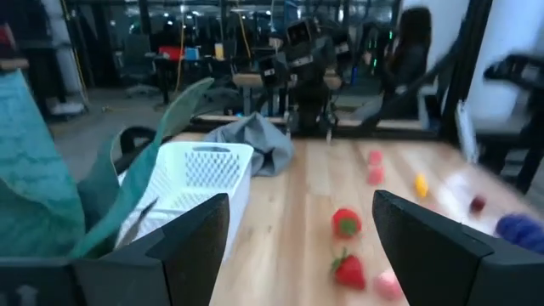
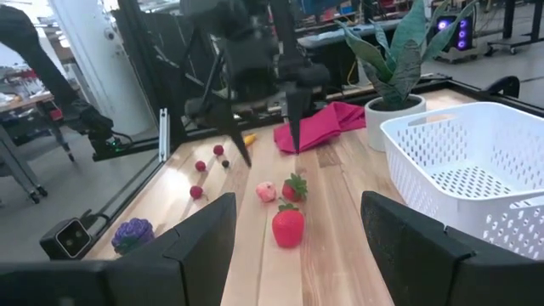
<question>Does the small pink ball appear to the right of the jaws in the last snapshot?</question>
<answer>nope</answer>
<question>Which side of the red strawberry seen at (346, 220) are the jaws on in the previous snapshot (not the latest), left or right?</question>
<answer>left</answer>
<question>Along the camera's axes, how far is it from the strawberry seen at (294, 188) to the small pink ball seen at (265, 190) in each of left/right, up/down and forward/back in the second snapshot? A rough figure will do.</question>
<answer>4 cm to the left, 0 cm down and 2 cm forward</answer>
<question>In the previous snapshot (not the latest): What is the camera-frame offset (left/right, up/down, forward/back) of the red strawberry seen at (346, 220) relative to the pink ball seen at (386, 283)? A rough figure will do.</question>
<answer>2 cm to the left, 5 cm up and 7 cm forward</answer>
